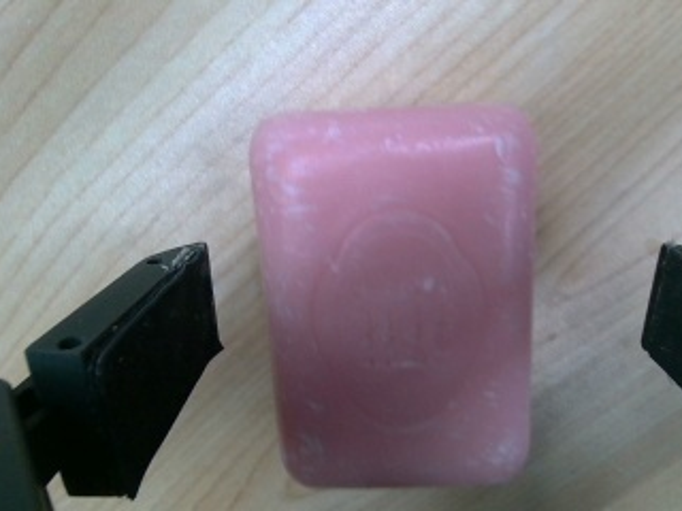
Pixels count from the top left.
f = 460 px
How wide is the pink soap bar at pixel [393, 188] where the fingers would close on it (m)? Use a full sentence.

The width of the pink soap bar at pixel [393, 188] is 0.049 m.

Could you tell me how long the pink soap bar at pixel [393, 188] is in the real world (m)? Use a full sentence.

The maximum extent of the pink soap bar at pixel [393, 188] is roughly 0.073 m.

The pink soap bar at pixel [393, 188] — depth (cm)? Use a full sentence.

The z-distance from the camera to the pink soap bar at pixel [393, 188] is 8.1 cm.

